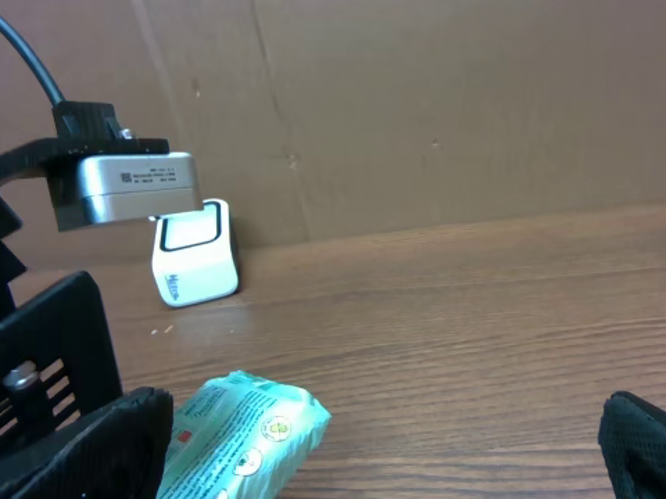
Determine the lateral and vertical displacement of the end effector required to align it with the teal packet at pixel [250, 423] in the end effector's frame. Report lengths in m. left: 0.061 m and down: 0.083 m
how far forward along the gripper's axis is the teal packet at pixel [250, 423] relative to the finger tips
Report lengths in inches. 3.0 in
